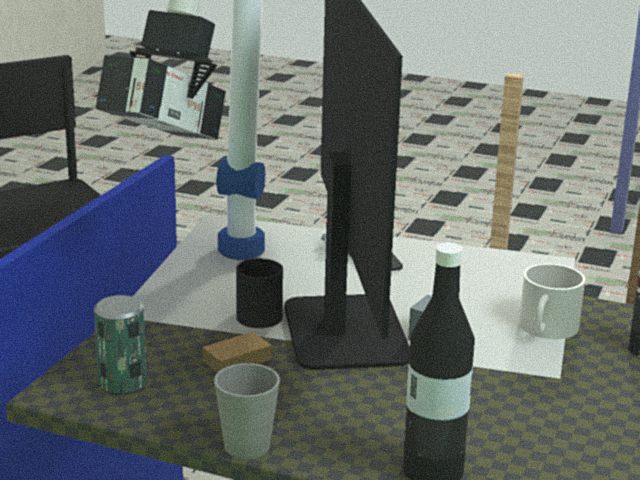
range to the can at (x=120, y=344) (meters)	1.6
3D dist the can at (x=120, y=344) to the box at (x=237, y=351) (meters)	0.2
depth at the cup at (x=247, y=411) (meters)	1.5
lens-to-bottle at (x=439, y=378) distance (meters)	1.4
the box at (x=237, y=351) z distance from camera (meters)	1.7
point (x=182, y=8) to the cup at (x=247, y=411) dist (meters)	0.5
